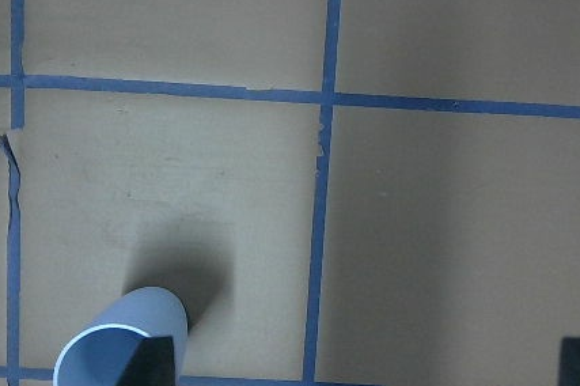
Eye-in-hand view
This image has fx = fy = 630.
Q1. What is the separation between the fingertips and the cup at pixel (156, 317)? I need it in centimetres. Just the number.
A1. 31.1

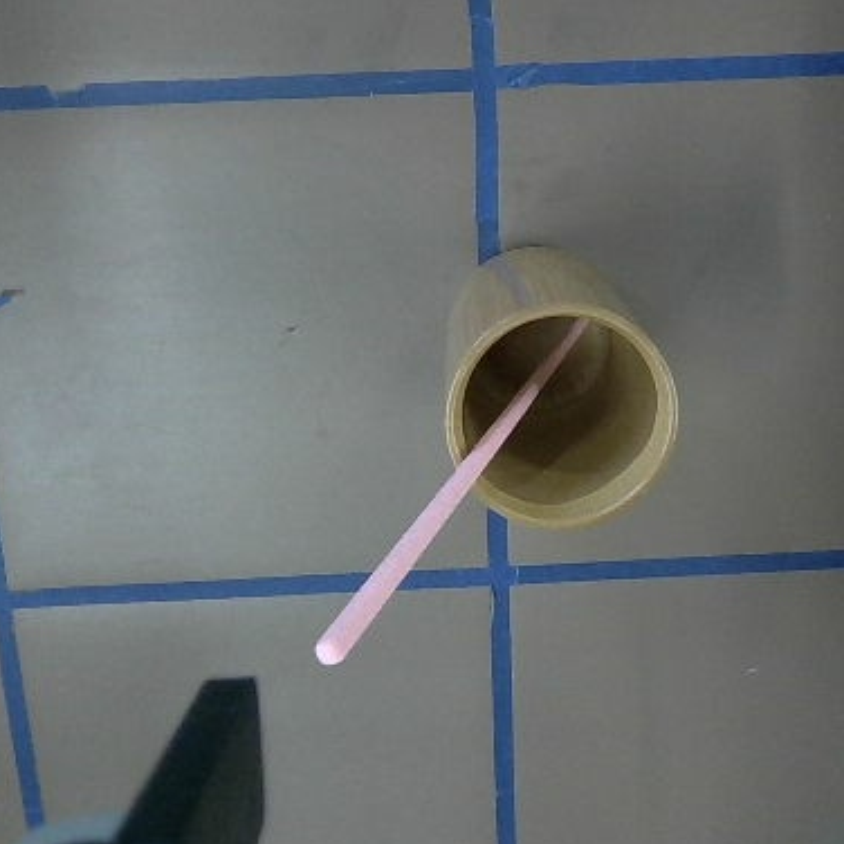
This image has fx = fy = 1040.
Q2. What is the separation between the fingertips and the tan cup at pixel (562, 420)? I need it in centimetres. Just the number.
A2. 30.1

